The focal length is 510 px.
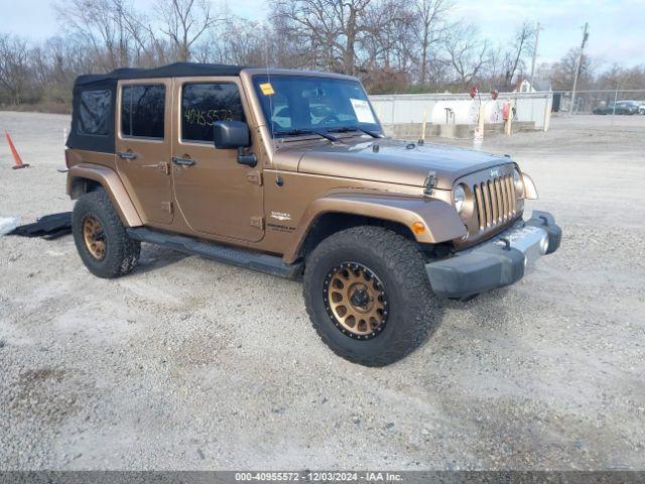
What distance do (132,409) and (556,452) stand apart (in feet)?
7.82

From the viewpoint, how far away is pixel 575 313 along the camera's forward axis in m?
4.23

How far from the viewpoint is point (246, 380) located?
11.0ft

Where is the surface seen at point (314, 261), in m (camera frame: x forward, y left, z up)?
(3.47, 0.05, -0.13)

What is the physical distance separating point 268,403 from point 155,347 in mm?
1164

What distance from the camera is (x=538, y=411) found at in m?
2.98

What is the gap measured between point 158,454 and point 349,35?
1227 inches

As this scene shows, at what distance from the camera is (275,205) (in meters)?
3.77

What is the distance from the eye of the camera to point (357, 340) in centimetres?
341

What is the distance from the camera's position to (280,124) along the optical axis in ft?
12.6

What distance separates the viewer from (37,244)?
6.47m

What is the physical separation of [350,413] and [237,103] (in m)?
2.38

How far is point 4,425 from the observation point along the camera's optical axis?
2.92 meters

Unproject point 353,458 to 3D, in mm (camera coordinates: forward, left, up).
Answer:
(2645, -159, -1115)

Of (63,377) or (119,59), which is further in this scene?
(119,59)

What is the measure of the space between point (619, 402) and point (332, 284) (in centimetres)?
188

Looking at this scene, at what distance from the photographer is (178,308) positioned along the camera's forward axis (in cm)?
449

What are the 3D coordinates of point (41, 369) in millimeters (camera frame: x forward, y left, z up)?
(3498, 1915, -870)

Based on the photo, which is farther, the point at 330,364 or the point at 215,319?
the point at 215,319

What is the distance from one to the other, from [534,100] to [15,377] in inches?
1065

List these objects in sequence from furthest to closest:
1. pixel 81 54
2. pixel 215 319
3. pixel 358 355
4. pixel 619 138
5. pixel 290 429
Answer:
pixel 81 54 > pixel 619 138 > pixel 215 319 > pixel 358 355 > pixel 290 429

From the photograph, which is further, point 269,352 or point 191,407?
point 269,352

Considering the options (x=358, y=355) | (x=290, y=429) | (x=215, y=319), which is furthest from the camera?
(x=215, y=319)
